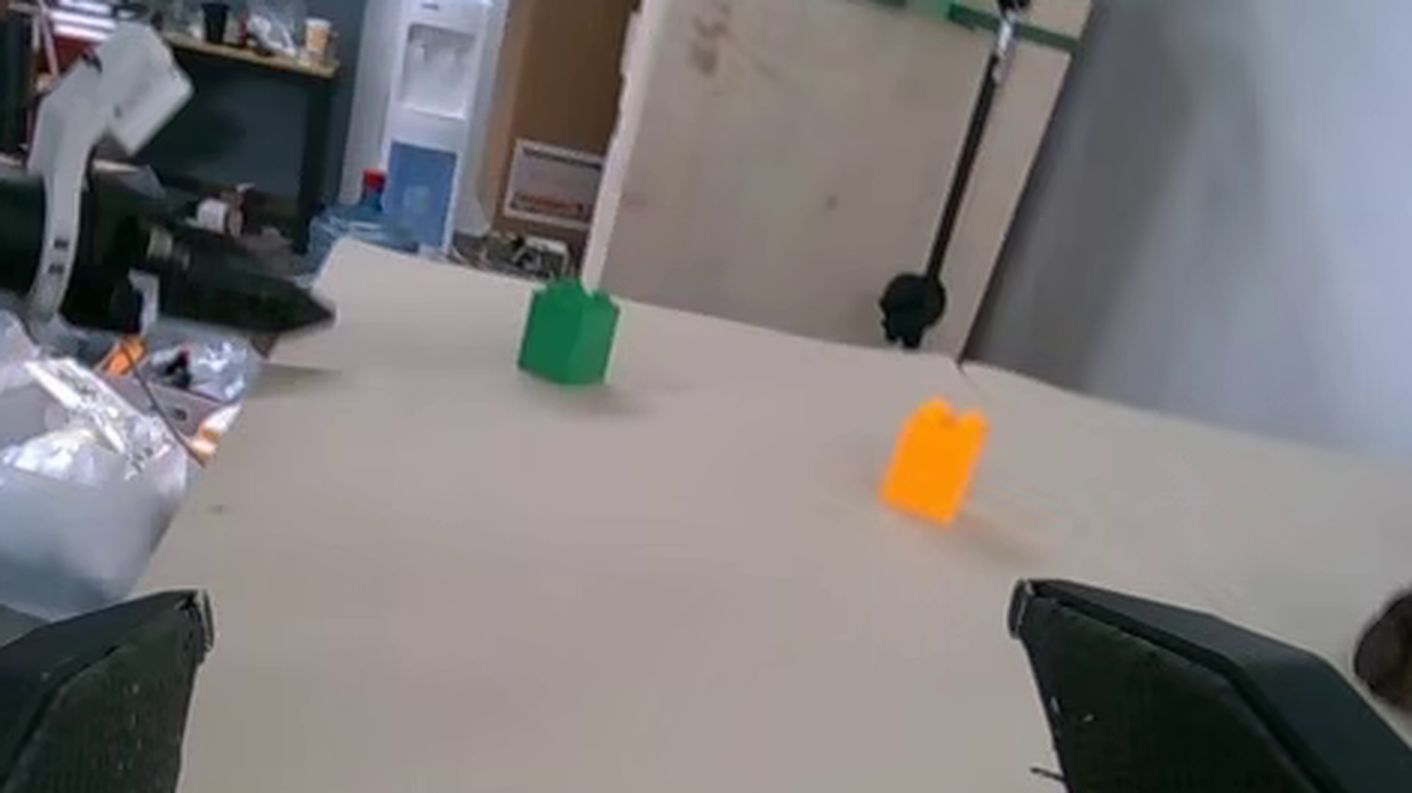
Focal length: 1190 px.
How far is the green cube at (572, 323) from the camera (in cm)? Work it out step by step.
Physical size ≈ 4.9 cm
Edge pixels: (559, 382), (582, 282)
Size in pixels = √((582 - 559)² + (382 - 282)²) = 103 px
Depth = focal length · physical size / size in pixels = 1190 · 4.9 / 103 = 56.6 cm
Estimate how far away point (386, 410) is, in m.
0.47
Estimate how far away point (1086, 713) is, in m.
0.09
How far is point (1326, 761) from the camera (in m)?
0.07
